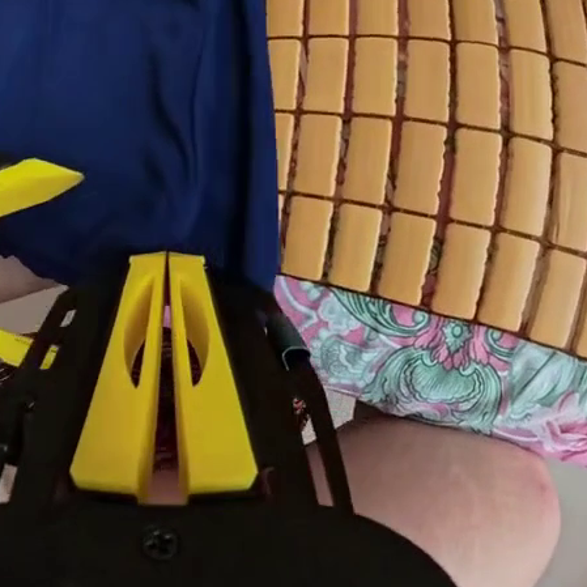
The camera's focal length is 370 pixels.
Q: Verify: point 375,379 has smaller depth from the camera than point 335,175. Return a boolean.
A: False
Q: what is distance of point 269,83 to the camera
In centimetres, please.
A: 14.1 cm.
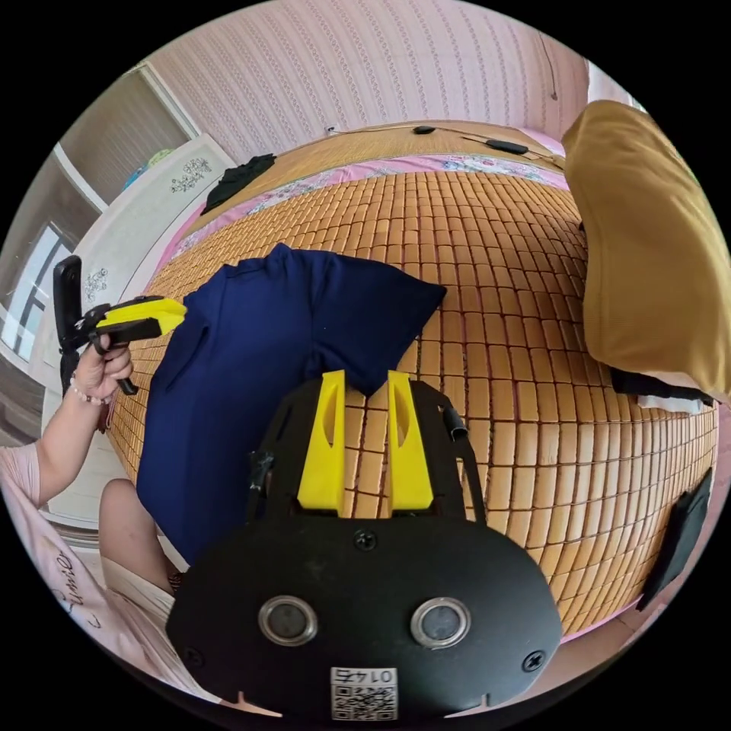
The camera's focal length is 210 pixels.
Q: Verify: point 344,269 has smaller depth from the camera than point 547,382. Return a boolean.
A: False
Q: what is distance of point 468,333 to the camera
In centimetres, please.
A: 18.1 cm.
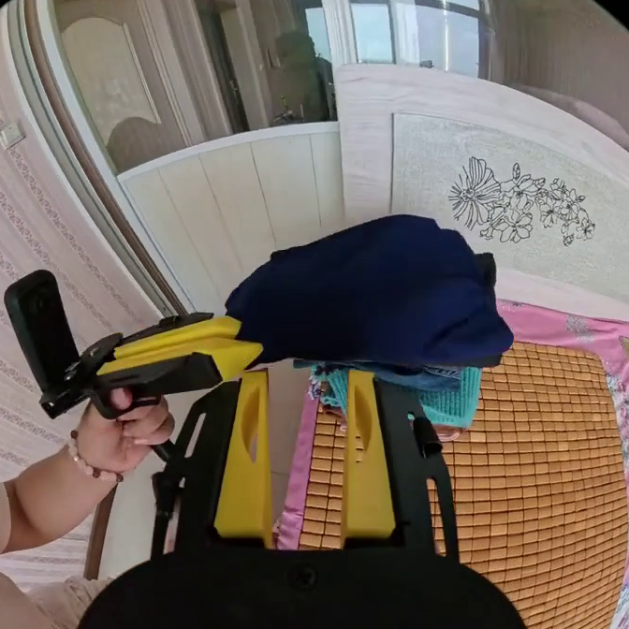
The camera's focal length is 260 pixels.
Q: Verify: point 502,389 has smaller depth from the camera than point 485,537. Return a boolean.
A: False
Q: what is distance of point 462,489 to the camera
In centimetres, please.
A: 36.0 cm.
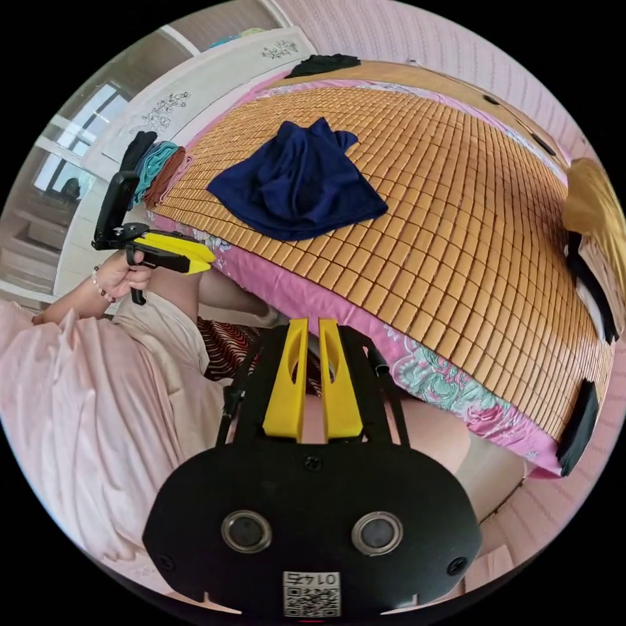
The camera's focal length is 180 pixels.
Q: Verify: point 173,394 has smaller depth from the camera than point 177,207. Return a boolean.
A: True
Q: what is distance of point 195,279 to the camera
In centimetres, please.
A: 34.3 cm.
